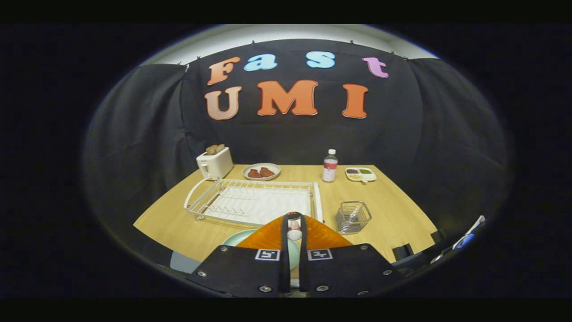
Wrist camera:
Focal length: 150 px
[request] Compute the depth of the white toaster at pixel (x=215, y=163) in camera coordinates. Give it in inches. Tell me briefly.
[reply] Looking through the camera, the white toaster at pixel (x=215, y=163) is about 25.2 inches away.
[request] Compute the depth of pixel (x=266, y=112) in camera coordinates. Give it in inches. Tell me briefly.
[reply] The estimated depth of pixel (x=266, y=112) from the camera is 31.2 inches.
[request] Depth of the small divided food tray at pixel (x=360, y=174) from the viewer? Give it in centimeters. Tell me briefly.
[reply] The small divided food tray at pixel (x=360, y=174) lies at roughly 72.0 centimeters from the camera.
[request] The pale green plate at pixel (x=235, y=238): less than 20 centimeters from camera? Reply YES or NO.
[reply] NO.
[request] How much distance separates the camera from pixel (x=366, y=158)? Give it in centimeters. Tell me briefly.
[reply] The distance between the lens and pixel (x=366, y=158) is 86.1 centimeters.
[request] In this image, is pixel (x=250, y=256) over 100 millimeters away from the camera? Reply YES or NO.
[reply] NO.
